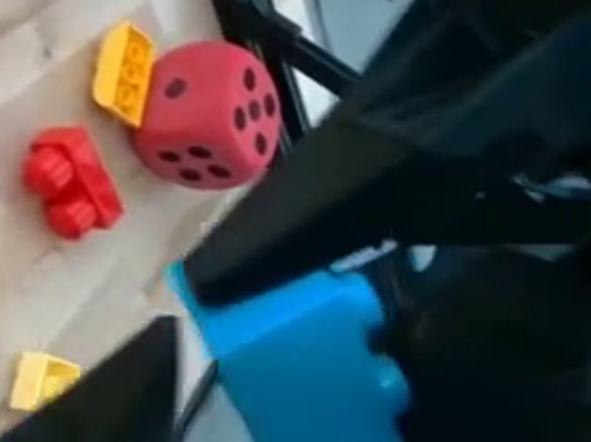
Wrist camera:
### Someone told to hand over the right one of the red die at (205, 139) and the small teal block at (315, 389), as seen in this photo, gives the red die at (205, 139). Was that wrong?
yes

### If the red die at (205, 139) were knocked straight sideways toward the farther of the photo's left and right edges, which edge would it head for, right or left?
right

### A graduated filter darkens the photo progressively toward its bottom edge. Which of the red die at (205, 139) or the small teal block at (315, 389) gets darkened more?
the small teal block

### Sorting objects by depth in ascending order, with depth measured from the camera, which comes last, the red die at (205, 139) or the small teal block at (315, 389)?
the red die

